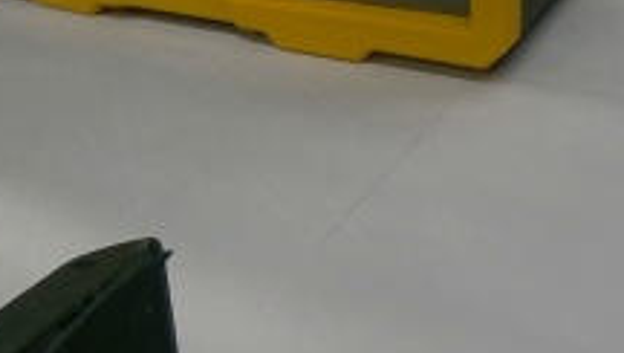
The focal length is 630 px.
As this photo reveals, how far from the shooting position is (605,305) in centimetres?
17.0

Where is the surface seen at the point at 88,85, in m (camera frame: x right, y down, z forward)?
(-0.108, -0.044, 0.343)

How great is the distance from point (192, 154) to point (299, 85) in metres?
0.067

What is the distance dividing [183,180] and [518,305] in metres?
0.143

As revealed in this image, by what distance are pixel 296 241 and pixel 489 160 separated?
8.2 cm

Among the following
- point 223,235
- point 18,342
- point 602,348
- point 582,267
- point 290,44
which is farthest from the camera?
point 290,44

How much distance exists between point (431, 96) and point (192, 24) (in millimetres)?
170

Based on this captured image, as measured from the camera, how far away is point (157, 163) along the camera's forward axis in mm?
273

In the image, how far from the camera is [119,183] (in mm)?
265

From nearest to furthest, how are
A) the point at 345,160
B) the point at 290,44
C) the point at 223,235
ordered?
the point at 223,235 → the point at 345,160 → the point at 290,44

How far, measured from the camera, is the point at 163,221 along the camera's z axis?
24.1 centimetres

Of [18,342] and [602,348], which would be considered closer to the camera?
[18,342]

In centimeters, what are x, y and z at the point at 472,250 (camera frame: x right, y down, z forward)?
(5.3, 2.4, 20.0)

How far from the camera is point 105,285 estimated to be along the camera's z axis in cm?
8.0

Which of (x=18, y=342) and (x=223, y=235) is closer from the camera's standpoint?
(x=18, y=342)

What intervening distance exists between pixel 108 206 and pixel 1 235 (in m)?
0.037

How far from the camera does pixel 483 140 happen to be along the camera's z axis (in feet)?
0.822

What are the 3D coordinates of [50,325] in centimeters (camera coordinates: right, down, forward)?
(-2.7, 1.6, 7.0)

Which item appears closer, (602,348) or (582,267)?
(602,348)

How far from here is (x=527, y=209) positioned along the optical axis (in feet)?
0.691

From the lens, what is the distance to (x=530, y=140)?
24.5 cm

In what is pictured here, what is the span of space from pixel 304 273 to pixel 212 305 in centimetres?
3.0

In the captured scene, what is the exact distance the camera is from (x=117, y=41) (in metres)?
0.385
